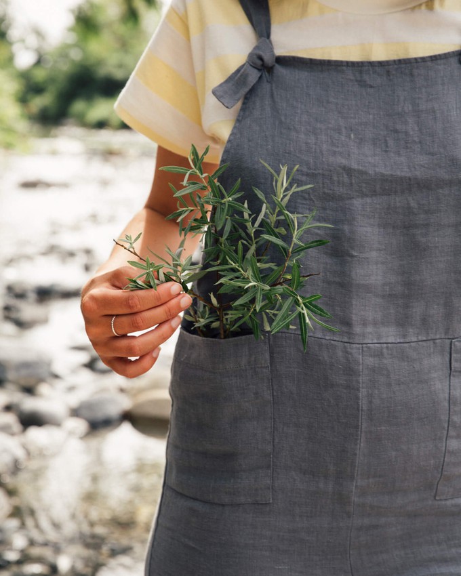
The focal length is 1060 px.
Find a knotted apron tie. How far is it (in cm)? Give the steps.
Position in the image: (246, 74)
Edges: (221, 103), (272, 45)
Span in pixels = sqrt((272 - 221)^2 + (103 - 45)^2) = 77 px
True span ≈ 7.1 cm
Distance = focal length * true span / span in pixels = 1060 * 7.1 / 77 = 97.7 cm
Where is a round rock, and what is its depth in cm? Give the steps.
Position in the image: (103, 409)
Edges: (76, 415), (129, 402)
Span in pixels = sqrt((129 - 76)^2 + (415 - 402)^2) = 55 px
True span ≈ 14.1 cm
Distance = focal length * true span / span in pixels = 1060 * 14.1 / 55 = 271.7 cm
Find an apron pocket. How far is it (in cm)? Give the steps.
Position in the image: (221, 420)
Edges: (219, 340), (222, 503)
Span in pixels = sqrt((222 - 219)^2 + (503 - 340)^2) = 163 px
True span ≈ 15.1 cm
Distance = focal length * true span / span in pixels = 1060 * 15.1 / 163 = 98.2 cm
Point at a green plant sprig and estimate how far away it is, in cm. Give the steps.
Position in the image: (238, 255)
Edges: (163, 167), (335, 330)
Span in pixels = sqrt((335 - 163)^2 + (330 - 167)^2) = 237 px
True span ≈ 20.4 cm
Distance = focal length * true span / span in pixels = 1060 * 20.4 / 237 = 91.2 cm
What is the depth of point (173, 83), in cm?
105.6
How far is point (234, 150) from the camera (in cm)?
97.6
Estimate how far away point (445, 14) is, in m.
0.98
